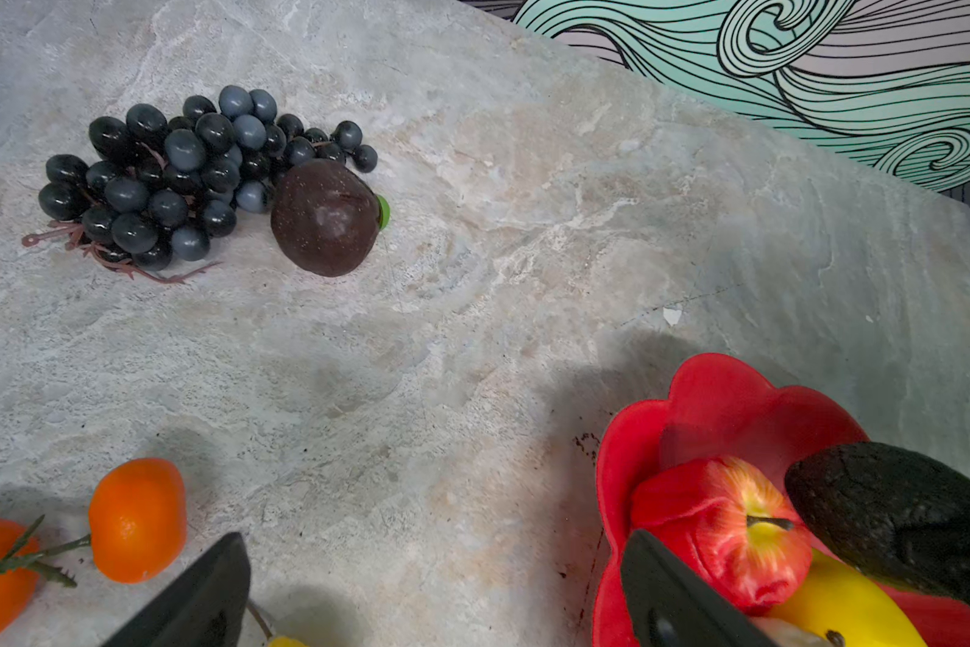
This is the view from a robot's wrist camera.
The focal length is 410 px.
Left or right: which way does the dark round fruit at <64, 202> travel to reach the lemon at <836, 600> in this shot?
Right.
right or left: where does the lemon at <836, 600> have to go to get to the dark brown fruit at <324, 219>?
Left.
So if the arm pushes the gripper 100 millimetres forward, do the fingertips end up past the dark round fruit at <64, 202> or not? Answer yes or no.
No.
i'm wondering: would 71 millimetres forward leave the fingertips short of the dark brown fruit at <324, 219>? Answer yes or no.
Yes.
